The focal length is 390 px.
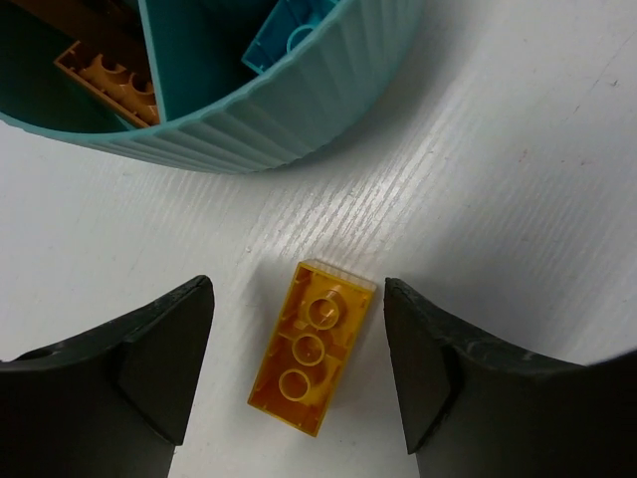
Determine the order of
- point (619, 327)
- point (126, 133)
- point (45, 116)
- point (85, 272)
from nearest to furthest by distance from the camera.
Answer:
1. point (126, 133)
2. point (45, 116)
3. point (619, 327)
4. point (85, 272)

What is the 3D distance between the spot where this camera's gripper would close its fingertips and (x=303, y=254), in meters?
0.030

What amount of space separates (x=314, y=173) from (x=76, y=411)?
0.131m

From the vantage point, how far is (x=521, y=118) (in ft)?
0.506

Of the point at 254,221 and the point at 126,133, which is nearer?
the point at 126,133

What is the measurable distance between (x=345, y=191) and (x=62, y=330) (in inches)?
6.70

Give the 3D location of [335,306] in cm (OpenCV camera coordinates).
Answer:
(1.0, 2.5, 15.2)

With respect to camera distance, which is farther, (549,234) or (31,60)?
(549,234)

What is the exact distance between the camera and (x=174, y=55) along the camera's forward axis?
90 mm

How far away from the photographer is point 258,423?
0.608ft

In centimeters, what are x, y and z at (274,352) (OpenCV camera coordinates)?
(-1.5, 4.5, 16.0)

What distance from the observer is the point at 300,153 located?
141 millimetres

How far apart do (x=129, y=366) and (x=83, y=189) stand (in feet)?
0.509

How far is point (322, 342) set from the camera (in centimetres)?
15.5

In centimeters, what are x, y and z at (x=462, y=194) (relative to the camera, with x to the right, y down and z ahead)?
(6.2, -2.0, 16.0)

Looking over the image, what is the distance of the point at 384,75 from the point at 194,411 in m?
0.174

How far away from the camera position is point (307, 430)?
156 millimetres

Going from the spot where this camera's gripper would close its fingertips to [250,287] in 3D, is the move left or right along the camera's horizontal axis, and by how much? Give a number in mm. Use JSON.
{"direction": "left", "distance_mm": 23}

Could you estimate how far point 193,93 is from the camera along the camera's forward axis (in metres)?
0.097

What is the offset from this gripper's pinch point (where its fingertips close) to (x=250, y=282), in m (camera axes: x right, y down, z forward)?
(-0.023, 0.002, 0.034)

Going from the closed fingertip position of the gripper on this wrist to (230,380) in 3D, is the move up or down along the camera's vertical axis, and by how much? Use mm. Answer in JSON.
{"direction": "down", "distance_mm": 50}

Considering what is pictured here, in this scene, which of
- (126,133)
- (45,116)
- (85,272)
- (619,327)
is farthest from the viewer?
(85,272)

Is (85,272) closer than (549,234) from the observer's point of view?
No

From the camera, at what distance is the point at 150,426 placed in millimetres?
94

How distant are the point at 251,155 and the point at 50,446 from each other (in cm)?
8.7

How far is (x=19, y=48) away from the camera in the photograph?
123 millimetres

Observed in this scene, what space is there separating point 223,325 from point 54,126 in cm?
11.2
